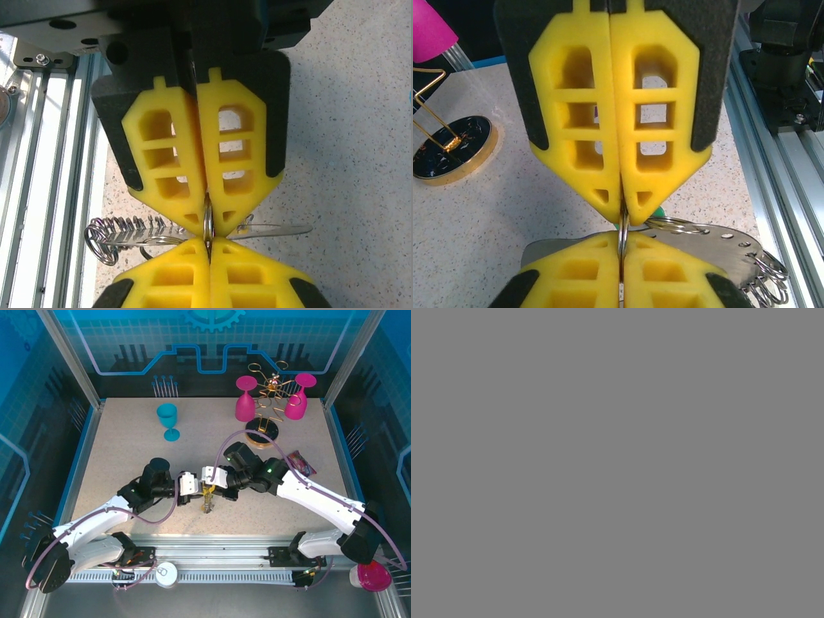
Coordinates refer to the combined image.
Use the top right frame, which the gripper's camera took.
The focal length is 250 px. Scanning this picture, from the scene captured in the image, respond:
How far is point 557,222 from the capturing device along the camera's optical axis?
32.0 cm

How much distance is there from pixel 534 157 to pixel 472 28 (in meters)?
0.525

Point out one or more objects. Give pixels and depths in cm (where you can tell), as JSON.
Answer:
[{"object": "keyring", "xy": [623, 234]}, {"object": "aluminium rail", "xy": [779, 160], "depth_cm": 30.2}]

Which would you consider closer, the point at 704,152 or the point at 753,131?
the point at 704,152

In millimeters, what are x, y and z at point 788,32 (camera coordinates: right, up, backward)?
(197, 141, -287)

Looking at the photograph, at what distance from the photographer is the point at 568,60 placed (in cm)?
6.2

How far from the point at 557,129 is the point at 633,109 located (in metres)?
0.021

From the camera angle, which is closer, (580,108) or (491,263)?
(580,108)

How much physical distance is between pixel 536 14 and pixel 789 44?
342mm

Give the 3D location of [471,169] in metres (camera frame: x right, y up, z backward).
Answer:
(-0.248, -0.027, -0.417)

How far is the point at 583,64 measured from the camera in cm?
6.6

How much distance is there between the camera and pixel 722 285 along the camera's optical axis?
0.059 m

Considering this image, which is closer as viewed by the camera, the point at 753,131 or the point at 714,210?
the point at 714,210

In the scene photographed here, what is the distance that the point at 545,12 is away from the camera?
5.3cm

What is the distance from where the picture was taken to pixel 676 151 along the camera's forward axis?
0.066 metres

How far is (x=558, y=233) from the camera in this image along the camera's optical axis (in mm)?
309

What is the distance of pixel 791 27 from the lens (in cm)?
28.1

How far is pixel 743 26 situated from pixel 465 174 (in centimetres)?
60.3
